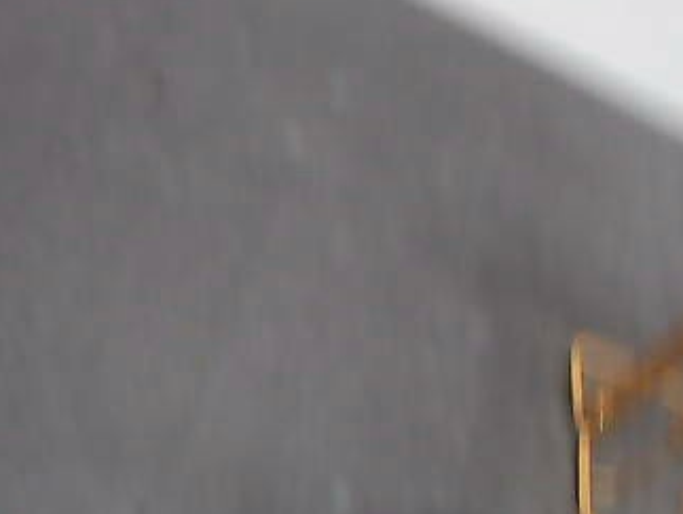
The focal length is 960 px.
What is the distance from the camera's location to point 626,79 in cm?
76.4

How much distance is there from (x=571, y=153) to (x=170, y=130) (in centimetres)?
33.6

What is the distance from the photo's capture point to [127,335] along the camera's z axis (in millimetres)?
405

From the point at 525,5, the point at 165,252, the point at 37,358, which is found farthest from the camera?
the point at 525,5

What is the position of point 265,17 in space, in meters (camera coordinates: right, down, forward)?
(-0.051, -0.157, 0.656)

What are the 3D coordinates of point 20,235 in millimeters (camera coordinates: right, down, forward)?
(-139, -9, 418)

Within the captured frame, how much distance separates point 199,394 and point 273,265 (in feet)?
0.332

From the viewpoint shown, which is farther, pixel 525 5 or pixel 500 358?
pixel 525 5

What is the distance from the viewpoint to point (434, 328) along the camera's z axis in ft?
1.654

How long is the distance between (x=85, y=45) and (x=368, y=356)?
9.27 inches

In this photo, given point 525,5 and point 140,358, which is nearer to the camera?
point 140,358

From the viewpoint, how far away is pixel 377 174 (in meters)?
0.583

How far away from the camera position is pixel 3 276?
39.8 centimetres

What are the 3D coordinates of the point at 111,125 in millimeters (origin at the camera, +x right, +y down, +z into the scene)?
(-118, -67, 500)

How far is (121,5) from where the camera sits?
1.915 ft

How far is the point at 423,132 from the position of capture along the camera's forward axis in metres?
0.647

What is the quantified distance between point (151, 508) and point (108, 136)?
0.706 feet

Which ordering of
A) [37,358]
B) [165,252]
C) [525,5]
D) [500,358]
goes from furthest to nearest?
[525,5]
[500,358]
[165,252]
[37,358]

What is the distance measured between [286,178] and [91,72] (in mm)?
117

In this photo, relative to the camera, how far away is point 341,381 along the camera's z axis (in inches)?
17.46

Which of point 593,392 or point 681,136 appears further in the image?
point 681,136

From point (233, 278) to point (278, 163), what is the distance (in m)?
0.106

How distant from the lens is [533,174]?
2.213ft
